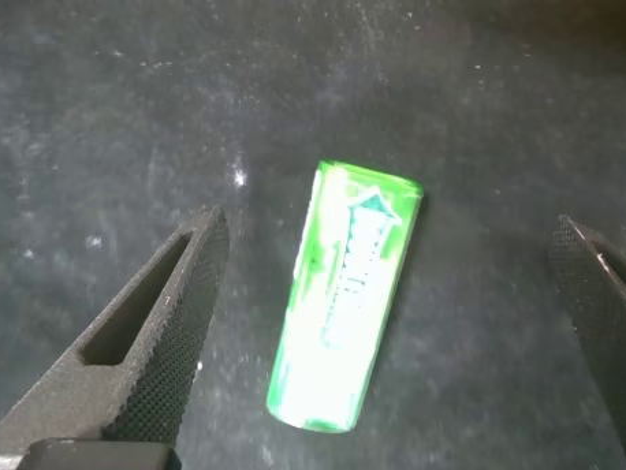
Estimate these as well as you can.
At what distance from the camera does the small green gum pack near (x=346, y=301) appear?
~13.0 cm.
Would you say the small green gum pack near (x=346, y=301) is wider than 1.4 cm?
Yes.
